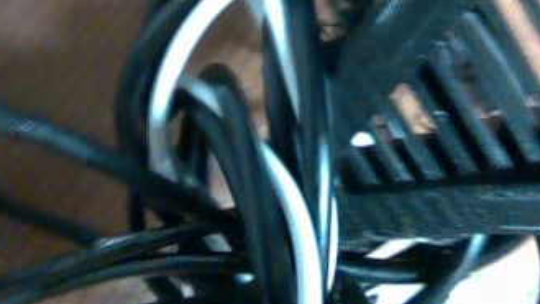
Query: Estimate the camera's range to point (245,145).
A: 1.9 centimetres B: 17.9 centimetres C: 4.0 centimetres D: 8.5 centimetres
Result: D
Query: Which one is less deep in the scene, point (128,2) or point (424,119)?
A: point (424,119) B: point (128,2)
Result: A
Query: If you measured straight from point (245,145) to point (488,64) with a ruler, what would you get?
A: 6.5 centimetres B: 3.8 centimetres
Result: B
Query: Can you tell how far point (307,199) is from the camera?
A: 13.4 centimetres B: 21.5 centimetres C: 5.2 centimetres D: 8.4 centimetres
Result: D
